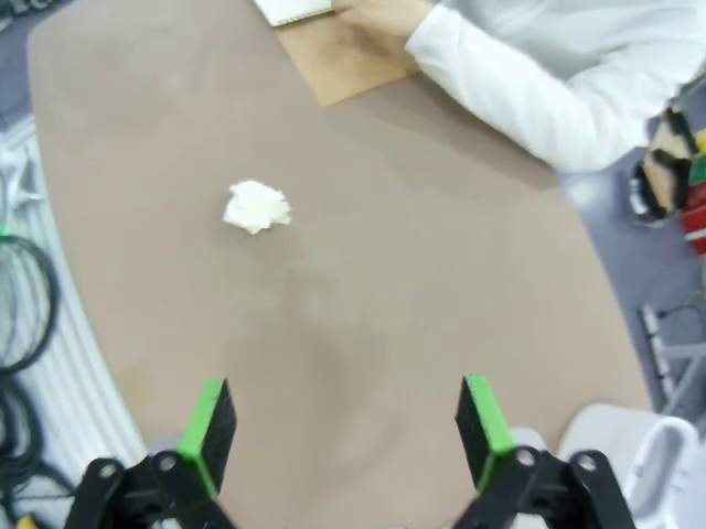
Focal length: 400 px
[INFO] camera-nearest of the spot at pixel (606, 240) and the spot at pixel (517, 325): the spot at pixel (517, 325)
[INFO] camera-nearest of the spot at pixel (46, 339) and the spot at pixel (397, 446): the spot at pixel (397, 446)
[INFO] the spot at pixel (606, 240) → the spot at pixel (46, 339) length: 192.2 centimeters
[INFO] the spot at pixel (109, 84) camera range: 40.9 centimeters
